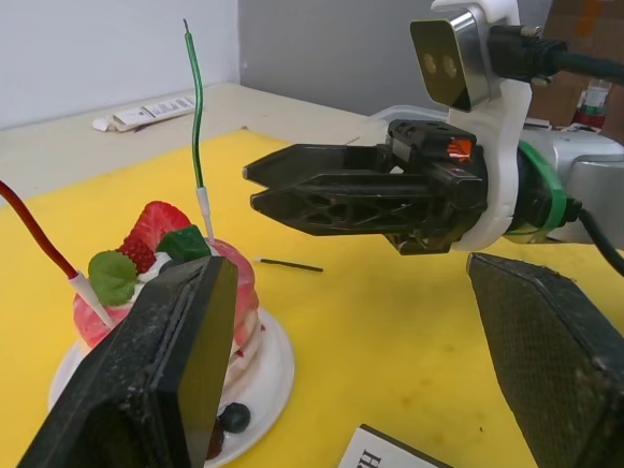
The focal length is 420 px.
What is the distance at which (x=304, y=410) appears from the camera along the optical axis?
0.721ft

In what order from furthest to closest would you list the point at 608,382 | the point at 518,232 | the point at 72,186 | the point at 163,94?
the point at 163,94 > the point at 72,186 > the point at 518,232 > the point at 608,382

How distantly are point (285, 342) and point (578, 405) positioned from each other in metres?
0.192

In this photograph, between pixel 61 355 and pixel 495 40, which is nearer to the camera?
pixel 495 40

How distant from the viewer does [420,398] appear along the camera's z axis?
22.7 centimetres

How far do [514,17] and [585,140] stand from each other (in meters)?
0.097

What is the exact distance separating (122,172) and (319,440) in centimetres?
35.3

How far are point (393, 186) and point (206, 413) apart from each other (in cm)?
13.2

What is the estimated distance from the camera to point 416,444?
0.676ft

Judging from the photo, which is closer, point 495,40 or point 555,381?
point 555,381

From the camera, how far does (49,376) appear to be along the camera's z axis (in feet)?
0.747

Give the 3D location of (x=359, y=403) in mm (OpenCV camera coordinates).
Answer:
(25, 90, 224)

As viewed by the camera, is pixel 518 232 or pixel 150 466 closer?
pixel 150 466

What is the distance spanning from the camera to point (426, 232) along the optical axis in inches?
7.76

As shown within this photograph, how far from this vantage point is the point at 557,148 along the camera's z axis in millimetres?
211

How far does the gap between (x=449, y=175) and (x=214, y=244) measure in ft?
0.398

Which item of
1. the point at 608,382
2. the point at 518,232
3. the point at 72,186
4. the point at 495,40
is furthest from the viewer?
the point at 72,186

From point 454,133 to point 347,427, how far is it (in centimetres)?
15.1

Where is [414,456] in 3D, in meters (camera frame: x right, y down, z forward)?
(0.047, 0.104, 0.195)

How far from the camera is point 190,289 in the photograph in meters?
0.076

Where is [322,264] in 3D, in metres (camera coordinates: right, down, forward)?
(0.008, 0.024, 0.322)

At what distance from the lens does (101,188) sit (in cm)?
41.2

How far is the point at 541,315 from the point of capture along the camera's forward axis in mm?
72
